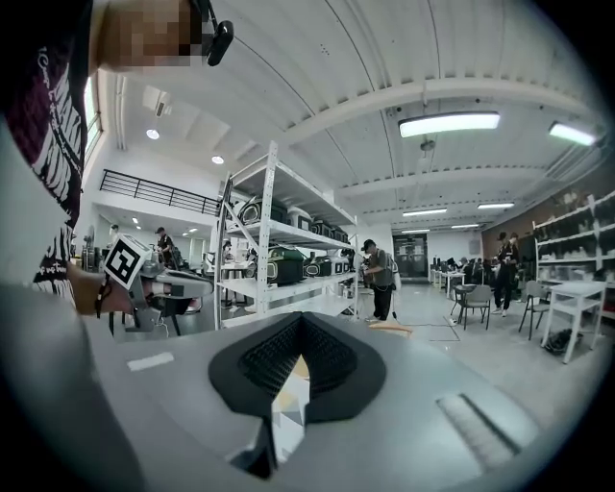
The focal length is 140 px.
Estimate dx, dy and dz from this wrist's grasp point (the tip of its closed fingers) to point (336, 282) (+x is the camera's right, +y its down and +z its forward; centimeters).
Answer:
(35.1, 38.9, 144.8)

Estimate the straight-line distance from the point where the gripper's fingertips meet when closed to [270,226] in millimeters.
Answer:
744

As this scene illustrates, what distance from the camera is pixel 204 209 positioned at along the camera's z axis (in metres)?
5.714

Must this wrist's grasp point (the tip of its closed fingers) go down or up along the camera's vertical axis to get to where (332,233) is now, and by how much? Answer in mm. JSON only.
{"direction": "up", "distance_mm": 164}

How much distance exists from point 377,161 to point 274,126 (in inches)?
69.23

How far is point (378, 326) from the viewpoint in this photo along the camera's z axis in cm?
103.4

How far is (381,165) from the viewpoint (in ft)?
7.408

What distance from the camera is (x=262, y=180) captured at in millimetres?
1085

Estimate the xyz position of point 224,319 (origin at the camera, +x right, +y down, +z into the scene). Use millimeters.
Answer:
(-1209, 1152, 1841)

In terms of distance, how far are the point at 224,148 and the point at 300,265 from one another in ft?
18.177

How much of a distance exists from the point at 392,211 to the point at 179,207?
8117 mm

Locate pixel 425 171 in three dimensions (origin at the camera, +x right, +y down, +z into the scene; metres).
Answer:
(2.301, -1.363, 2.159)

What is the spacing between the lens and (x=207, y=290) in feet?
0.737

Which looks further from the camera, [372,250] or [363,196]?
[363,196]

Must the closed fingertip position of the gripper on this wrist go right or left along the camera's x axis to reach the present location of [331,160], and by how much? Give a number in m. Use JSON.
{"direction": "right", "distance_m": 0.439}

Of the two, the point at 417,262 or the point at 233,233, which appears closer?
the point at 233,233

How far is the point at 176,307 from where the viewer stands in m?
0.206

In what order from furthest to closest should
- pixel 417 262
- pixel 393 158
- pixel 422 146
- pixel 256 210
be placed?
1. pixel 417 262
2. pixel 393 158
3. pixel 422 146
4. pixel 256 210

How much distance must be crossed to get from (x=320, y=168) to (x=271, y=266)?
2217mm

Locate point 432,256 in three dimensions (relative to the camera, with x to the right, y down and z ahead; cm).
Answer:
(445.5, 48.7, 411.0)

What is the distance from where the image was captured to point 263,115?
1374 mm

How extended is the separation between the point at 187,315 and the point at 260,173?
2.284 meters

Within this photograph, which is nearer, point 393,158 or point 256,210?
point 256,210

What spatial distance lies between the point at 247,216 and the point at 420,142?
251.9 centimetres

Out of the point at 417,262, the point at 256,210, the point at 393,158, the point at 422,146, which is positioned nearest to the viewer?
the point at 256,210

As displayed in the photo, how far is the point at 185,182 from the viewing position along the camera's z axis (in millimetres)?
4842

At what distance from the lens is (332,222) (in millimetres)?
2302
